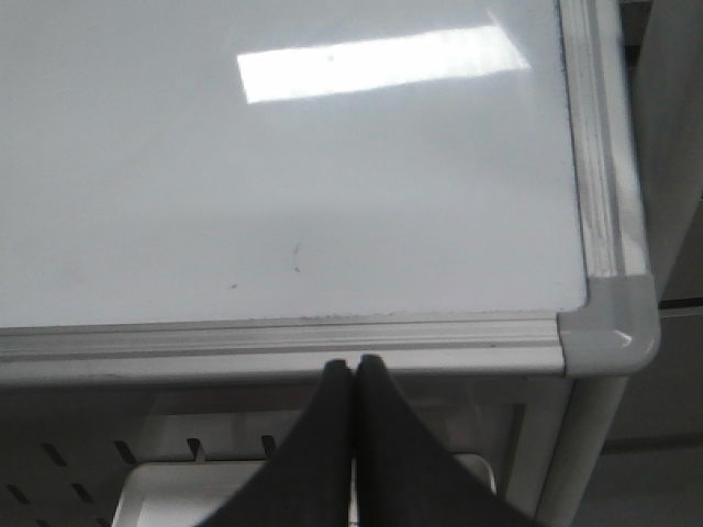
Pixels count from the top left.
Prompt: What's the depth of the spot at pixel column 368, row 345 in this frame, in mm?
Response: 174 millimetres

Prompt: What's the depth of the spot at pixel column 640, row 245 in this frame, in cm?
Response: 17.9 centimetres

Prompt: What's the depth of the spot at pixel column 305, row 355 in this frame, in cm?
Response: 17.7 centimetres

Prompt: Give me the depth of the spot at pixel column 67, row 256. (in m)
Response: 0.195 metres

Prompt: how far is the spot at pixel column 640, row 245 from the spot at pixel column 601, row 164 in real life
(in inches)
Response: 1.2 inches

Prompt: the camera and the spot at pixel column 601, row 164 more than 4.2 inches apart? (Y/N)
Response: Y

